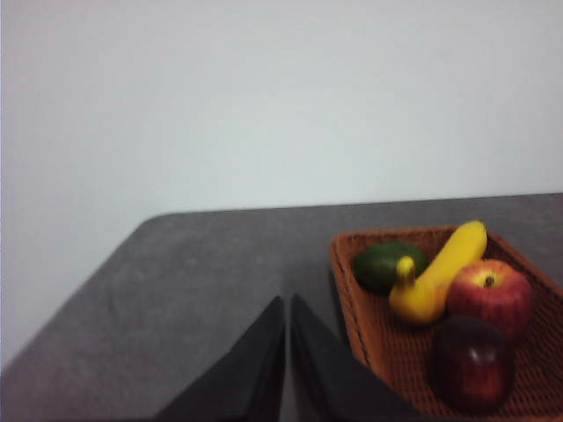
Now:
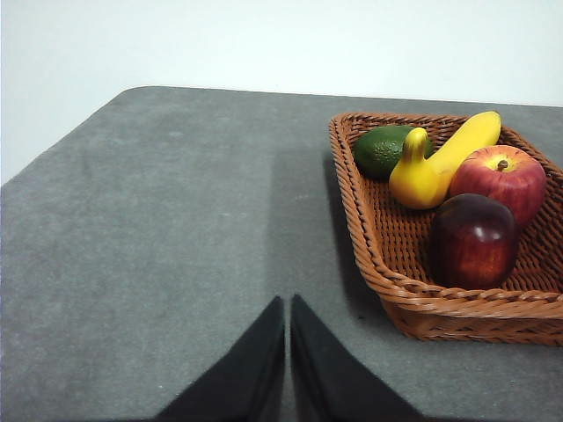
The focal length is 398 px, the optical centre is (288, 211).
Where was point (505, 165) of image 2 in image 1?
[491, 281]
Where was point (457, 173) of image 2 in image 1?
[451, 289]
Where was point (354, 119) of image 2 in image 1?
[351, 237]
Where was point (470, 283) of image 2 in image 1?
[473, 404]
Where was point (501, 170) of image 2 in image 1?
[489, 287]
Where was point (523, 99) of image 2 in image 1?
[512, 191]
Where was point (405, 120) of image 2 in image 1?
[398, 235]
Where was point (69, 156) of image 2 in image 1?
[96, 296]
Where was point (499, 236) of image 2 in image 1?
[492, 358]
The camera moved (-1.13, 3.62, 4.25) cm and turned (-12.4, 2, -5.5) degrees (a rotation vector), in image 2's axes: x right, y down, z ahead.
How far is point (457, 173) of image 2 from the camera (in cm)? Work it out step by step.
In image 1: (451, 289)
Lens distortion: small
Without the rotation = (451, 289) rotated by (12.4, -2, 5.5) degrees = (428, 216)
Parallax in y = 216 − 173 = 43 px
Pixels from centre = 216 − 211 = 5 px
Depth = (focal length × move down − pixels from centre × move ahead) ÷ parallax = (398 × 3.62 − 5 × 4.25) ÷ 43 = (1440.76 − 21.25) ÷ 43 = 1419.51 ÷ 43 = 33.0 cm
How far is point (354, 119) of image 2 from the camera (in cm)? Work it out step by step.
In image 1: (351, 237)
Lens distortion: small
Without the rotation = (351, 237) rotated by (12.4, -2, 5.5) degrees = (339, 156)
Parallax in y = 156 − 119 = 37 px
Pixels from centre = 156 − 211 = -55 px
Depth = (focal length × move down − pixels from centre × move ahead) ÷ parallax = (398 × 3.62 − (-55) × 4.25) ÷ 37 = (1440.76 − (-233.75)) ÷ 37 = 1674.51 ÷ 37 = 45.3 cm
